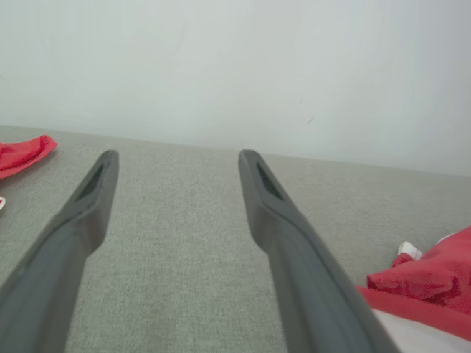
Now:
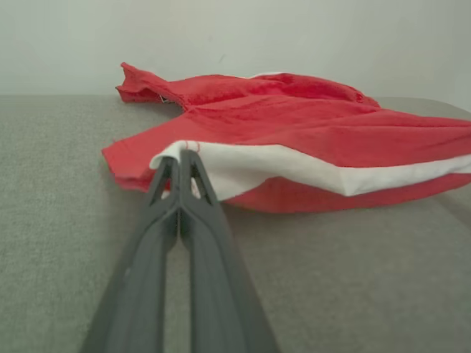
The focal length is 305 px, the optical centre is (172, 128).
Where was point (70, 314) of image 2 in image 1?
[207, 333]
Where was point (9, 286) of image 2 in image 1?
[162, 302]
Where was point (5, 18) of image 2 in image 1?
[133, 74]
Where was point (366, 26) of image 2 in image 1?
[469, 102]
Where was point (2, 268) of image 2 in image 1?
[155, 287]
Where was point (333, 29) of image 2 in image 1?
[432, 103]
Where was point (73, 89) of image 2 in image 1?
[175, 135]
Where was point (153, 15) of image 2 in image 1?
[254, 80]
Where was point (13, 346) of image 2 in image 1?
[170, 348]
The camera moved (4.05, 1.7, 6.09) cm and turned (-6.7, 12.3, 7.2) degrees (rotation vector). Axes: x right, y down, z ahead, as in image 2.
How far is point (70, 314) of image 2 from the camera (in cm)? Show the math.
In image 1: (207, 333)
Lens distortion: small
Corrected for the turn = (207, 333) rotated by (6.7, -12.3, -7.2) degrees = (163, 282)
Parallax in x = 163 − 70 = 93 px
Pixels from centre = 163 − 172 = -9 px
Depth = (focal length × move right − pixels from centre × move ahead) ÷ parallax = (305 × 4.05 − (-9) × 6.09) ÷ 93 = (1235.25 − (-54.81)) ÷ 93 = 1290.06 ÷ 93 = 13.9 cm
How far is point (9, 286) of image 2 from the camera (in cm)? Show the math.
In image 1: (162, 302)
Lens distortion: small
Corrected for the turn = (162, 302) rotated by (6.7, -12.3, -7.2) degrees = (117, 265)
Parallax in x = 117 − 9 = 108 px
Pixels from centre = 117 − 172 = -55 px
Depth = (focal length × move right − pixels from centre × move ahead) ÷ parallax = (305 × 4.05 − (-55) × 6.09) ÷ 108 = (1235.25 − (-334.95)) ÷ 108 = 1570.2 ÷ 108 = 14.5 cm
